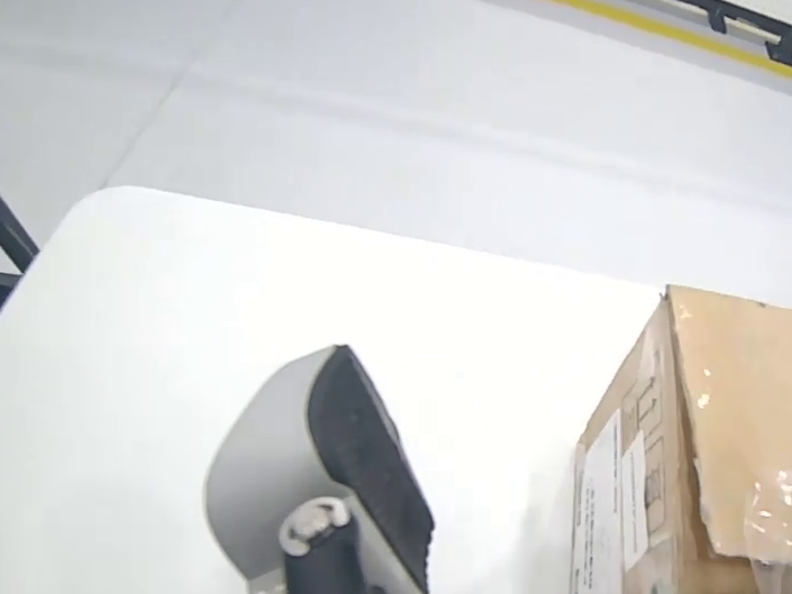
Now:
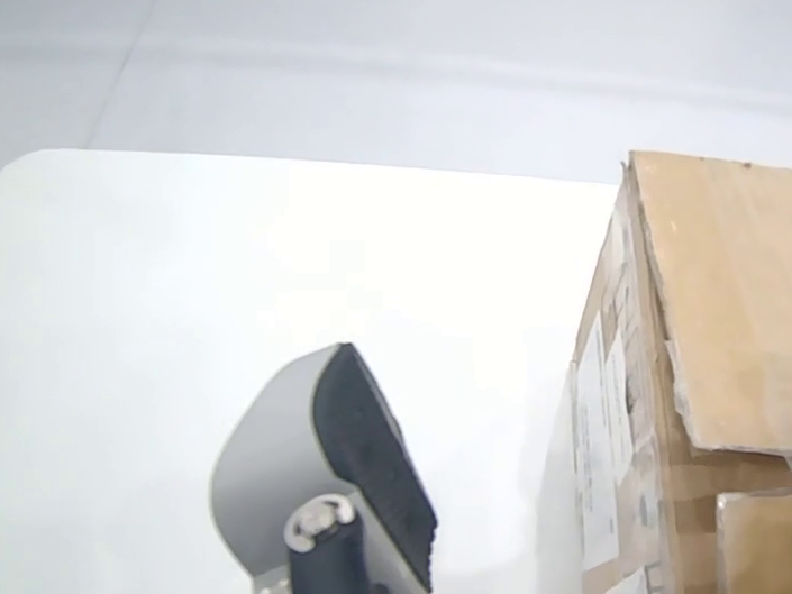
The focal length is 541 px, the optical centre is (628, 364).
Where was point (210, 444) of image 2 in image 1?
hidden
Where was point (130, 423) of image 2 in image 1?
[170, 448]
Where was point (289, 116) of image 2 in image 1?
[322, 157]
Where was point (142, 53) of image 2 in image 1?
[191, 79]
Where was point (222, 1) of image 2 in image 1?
[276, 43]
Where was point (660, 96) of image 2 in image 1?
[671, 185]
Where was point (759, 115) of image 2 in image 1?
[761, 214]
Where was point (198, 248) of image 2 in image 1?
[255, 292]
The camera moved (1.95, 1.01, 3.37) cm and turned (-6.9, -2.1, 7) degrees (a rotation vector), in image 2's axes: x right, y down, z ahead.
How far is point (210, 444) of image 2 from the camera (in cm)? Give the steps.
Same point in image 1: hidden, so can't triangulate
Depth ≈ 26.2 cm
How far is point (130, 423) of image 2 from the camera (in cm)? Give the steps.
Same point in image 1: (170, 448)
Lens distortion: too large to triangulate
Depth ≈ 25.6 cm
